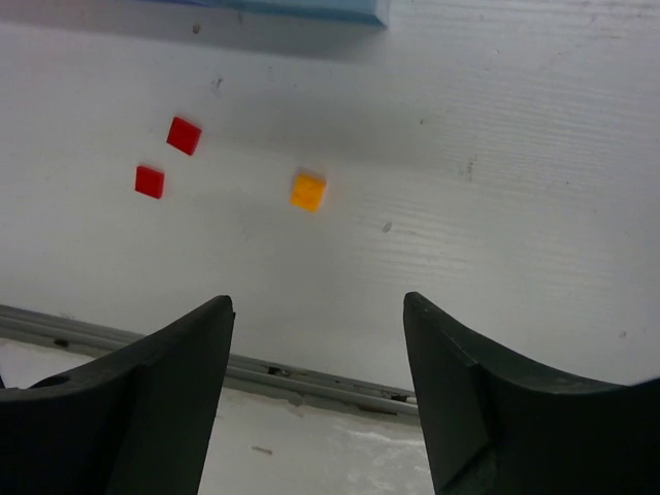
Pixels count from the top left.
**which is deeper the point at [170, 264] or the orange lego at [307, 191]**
The point at [170, 264]

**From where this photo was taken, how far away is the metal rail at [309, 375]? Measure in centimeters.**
Roughly 29.0cm

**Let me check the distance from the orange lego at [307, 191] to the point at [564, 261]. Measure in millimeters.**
Roughly 146mm

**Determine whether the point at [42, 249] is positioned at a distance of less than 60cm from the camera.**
Yes

